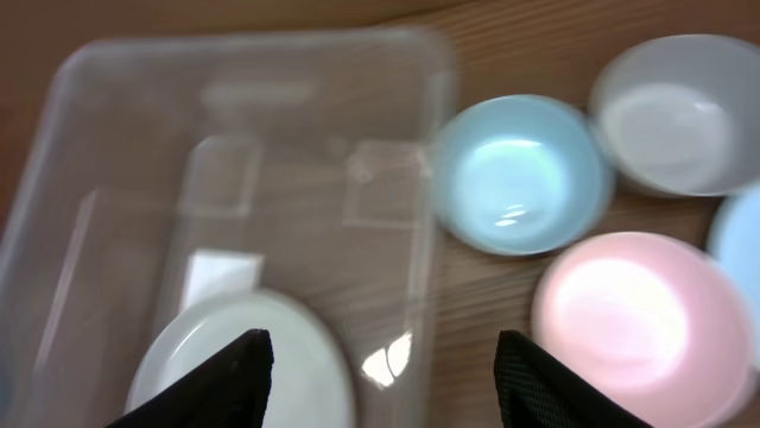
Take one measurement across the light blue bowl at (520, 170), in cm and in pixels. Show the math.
Physical span ≈ 12.1 cm
Edges: (523, 95), (523, 253)
Span in pixels = 253 - 95 = 158 px
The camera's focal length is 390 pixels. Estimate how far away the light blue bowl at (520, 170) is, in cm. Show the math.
Depth = focal length × physical span / span in pixels = 390 × 12.1 / 158 = 29.9 cm
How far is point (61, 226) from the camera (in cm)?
32.0
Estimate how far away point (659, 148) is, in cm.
30.1
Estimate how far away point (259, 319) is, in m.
0.337
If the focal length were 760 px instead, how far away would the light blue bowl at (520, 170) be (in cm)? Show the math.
Depth = focal length × physical span / span in pixels = 760 × 12.1 / 158 = 58.2 cm
